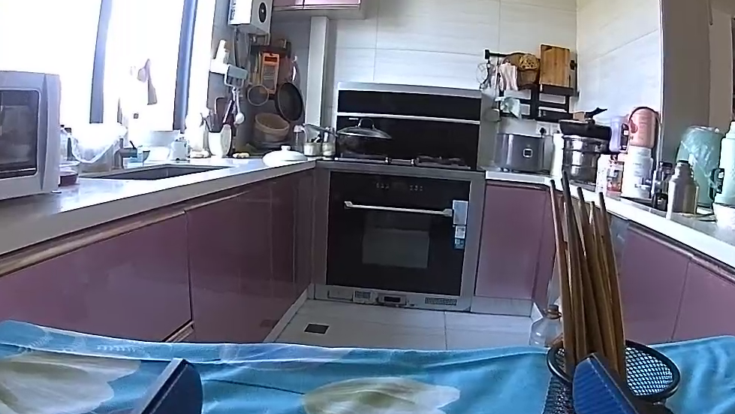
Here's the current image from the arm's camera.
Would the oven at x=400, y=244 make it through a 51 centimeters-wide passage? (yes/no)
No

